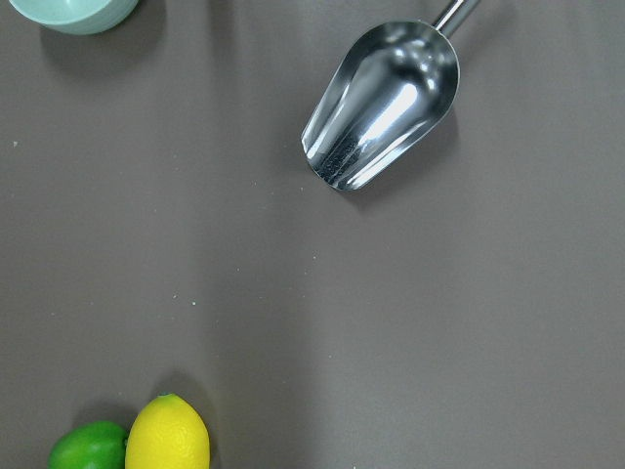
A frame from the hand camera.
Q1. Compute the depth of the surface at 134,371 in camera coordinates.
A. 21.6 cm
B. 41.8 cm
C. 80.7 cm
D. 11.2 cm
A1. B. 41.8 cm

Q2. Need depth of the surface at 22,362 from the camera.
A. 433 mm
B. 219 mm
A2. A. 433 mm

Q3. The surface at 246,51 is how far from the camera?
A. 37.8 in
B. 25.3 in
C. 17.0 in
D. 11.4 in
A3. C. 17.0 in

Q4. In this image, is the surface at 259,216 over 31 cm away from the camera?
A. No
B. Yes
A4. B. Yes

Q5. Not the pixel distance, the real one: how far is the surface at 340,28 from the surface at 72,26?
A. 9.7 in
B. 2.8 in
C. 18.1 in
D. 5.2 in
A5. A. 9.7 in

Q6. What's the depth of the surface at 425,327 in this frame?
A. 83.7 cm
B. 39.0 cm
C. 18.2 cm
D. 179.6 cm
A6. B. 39.0 cm

